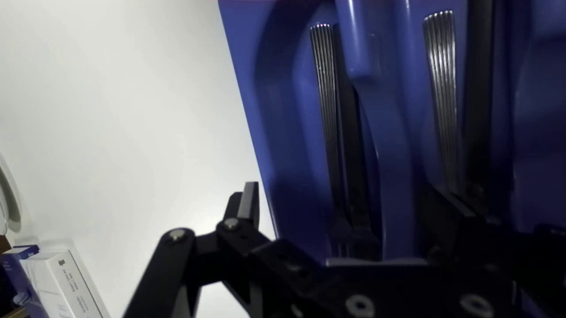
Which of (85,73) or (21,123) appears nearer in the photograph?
(85,73)

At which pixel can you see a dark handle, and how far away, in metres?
(480,88), 0.150 metres

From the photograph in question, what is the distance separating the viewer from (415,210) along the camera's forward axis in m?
0.181

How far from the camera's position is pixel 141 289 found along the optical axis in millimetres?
84

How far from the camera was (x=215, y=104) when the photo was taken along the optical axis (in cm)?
25.4

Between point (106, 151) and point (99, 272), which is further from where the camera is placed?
point (99, 272)

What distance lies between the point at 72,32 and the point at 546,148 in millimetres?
423

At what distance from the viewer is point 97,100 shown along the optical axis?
35.0 cm

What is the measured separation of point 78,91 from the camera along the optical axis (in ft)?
1.206

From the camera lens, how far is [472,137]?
15.8 centimetres

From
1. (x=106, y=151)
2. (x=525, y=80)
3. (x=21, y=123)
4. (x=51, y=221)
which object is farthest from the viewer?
(x=51, y=221)

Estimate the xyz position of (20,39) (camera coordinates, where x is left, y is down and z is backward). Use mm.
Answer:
(346, -160, -406)

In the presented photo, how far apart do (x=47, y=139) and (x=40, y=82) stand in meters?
0.093

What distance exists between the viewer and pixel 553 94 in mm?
125

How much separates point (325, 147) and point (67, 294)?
2.022ft

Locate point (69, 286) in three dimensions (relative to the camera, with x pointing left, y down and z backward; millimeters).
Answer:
(391, 240, -567)

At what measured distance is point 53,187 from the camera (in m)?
0.515

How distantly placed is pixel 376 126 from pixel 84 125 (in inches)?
14.58

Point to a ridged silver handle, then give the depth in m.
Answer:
[326, 79], 0.191 m
